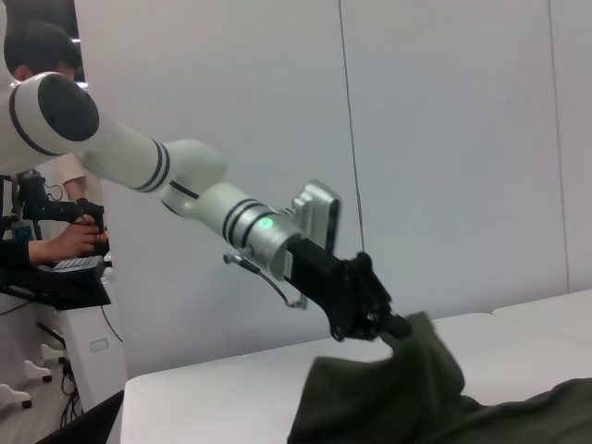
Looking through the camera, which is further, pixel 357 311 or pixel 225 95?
pixel 225 95

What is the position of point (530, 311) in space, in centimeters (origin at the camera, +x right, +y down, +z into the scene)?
(37.0, 14.1, 91.4)

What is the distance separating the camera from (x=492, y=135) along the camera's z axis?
3.146 feet

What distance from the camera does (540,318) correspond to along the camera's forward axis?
871 millimetres

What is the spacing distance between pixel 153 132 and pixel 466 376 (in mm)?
542

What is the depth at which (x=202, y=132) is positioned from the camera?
2.762 ft

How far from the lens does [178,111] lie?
83.1 cm

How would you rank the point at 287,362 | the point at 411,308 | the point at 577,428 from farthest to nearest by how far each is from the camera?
the point at 411,308 → the point at 287,362 → the point at 577,428

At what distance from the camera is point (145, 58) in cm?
81.4

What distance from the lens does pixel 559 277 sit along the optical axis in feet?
3.313

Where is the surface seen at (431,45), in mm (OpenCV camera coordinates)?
(212, -291, 920)

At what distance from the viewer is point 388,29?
900mm

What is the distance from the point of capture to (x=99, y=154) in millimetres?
542

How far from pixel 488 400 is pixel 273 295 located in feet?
1.266

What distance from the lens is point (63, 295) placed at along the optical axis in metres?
1.554

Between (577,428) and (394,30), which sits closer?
(577,428)

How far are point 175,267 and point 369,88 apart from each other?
0.416 meters

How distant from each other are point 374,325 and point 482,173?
1.775 ft

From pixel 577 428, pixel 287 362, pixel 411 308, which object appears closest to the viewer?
pixel 577 428

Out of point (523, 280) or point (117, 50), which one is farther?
point (523, 280)

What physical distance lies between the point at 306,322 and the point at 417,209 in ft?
0.861

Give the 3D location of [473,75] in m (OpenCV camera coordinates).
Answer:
(0.286, -0.248, 0.942)

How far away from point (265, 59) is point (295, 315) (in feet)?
1.320
